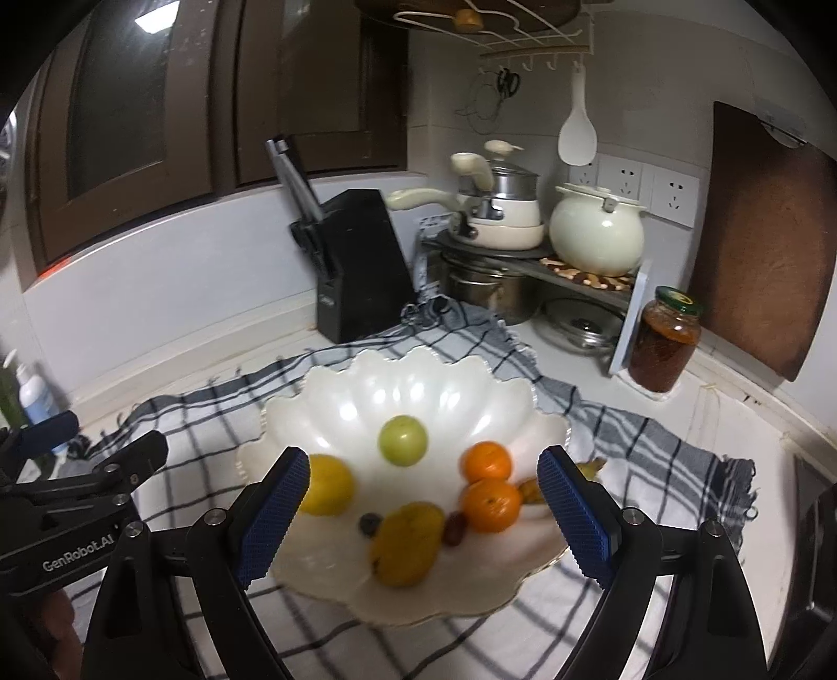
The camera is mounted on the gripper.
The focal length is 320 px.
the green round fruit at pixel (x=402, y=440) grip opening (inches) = 2
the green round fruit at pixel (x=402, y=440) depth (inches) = 11
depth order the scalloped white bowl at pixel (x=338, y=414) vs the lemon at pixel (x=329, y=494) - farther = scalloped white bowl
